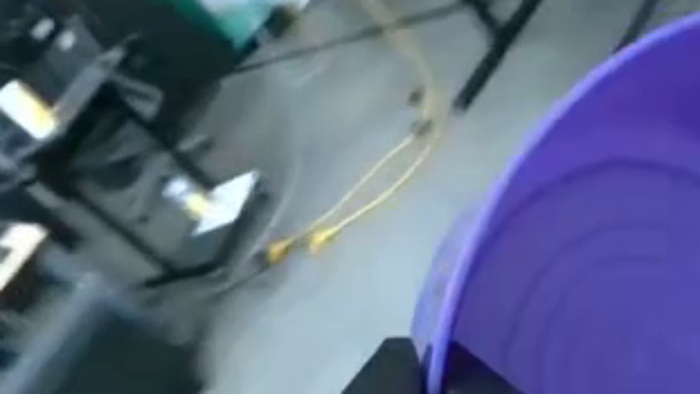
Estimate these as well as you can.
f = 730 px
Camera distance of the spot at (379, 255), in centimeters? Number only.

264.0

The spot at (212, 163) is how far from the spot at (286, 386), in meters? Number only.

2.171

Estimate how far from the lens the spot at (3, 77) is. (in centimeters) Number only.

280.4

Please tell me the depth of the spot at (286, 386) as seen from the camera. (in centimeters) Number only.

244.9

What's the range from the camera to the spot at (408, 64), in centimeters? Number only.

360.4

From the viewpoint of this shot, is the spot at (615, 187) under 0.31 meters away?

yes

